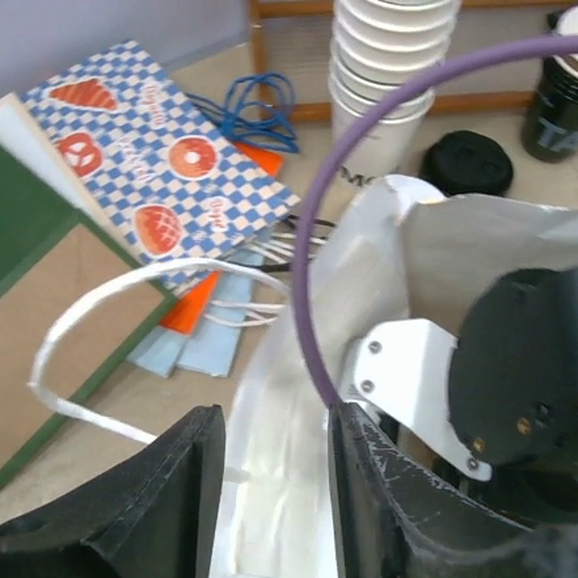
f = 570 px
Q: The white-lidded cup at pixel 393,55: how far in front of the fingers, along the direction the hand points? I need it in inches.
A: Roughly 13.1 inches.
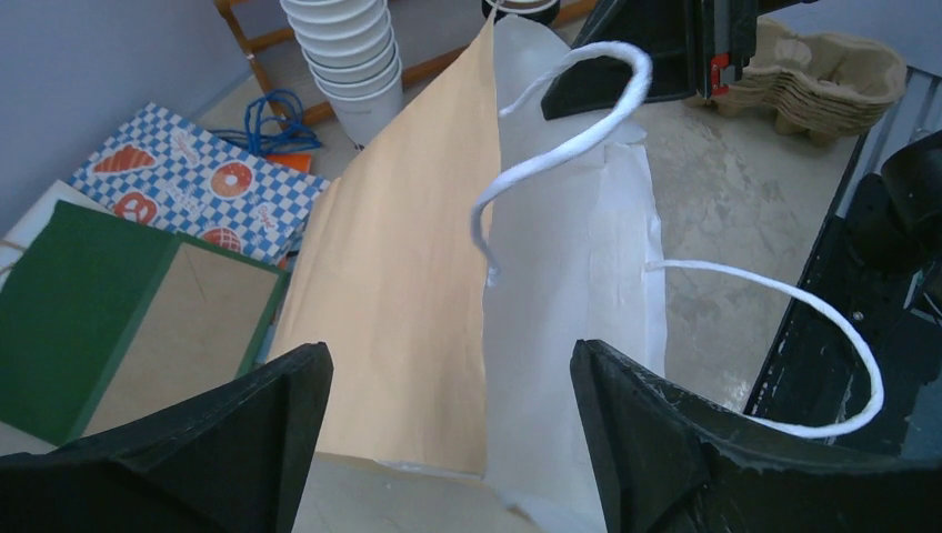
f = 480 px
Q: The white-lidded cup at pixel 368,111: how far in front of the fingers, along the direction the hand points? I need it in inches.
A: Roughly 14.2 inches.
